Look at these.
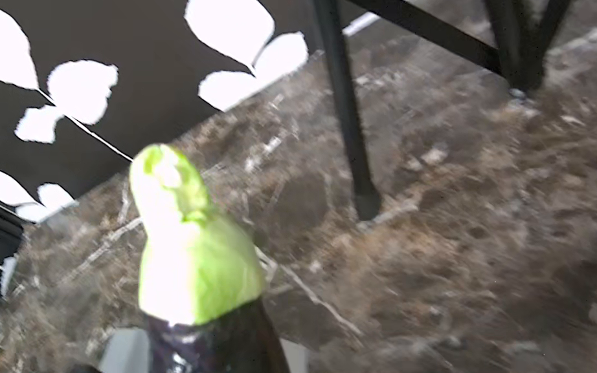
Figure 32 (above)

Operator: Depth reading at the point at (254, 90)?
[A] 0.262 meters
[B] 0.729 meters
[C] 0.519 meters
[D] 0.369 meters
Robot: C
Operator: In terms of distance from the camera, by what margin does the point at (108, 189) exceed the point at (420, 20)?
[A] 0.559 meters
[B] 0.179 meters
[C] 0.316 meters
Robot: C
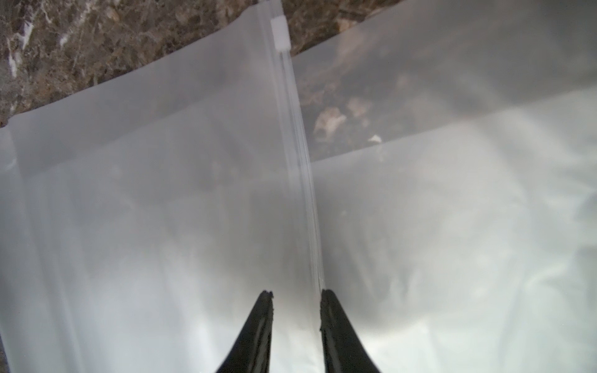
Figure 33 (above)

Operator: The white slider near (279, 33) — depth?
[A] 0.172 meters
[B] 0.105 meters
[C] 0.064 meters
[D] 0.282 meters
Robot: B
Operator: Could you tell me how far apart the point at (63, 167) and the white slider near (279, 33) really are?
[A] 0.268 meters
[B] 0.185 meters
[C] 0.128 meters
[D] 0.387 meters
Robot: B
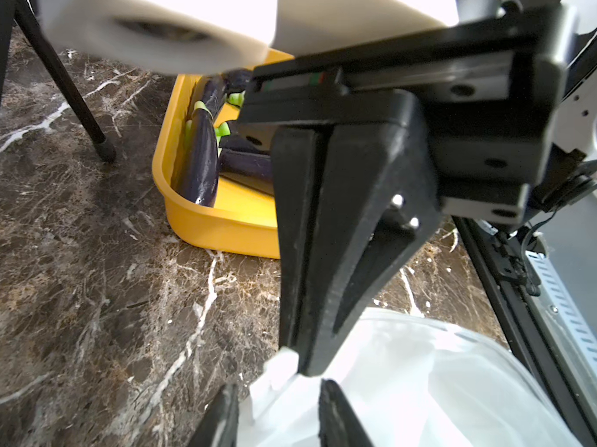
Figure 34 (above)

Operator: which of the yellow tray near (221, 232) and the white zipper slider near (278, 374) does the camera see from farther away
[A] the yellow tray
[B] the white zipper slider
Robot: A
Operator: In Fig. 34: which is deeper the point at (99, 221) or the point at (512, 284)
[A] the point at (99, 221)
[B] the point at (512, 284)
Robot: B
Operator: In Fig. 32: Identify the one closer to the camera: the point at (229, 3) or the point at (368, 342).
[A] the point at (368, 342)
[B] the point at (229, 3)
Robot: A
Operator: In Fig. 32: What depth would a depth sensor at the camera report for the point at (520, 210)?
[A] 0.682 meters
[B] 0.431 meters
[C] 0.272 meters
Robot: C
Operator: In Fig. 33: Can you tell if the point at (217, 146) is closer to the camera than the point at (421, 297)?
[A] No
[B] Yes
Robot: A
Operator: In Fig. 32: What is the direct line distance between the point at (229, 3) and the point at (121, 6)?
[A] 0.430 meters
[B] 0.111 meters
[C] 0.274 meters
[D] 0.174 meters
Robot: B
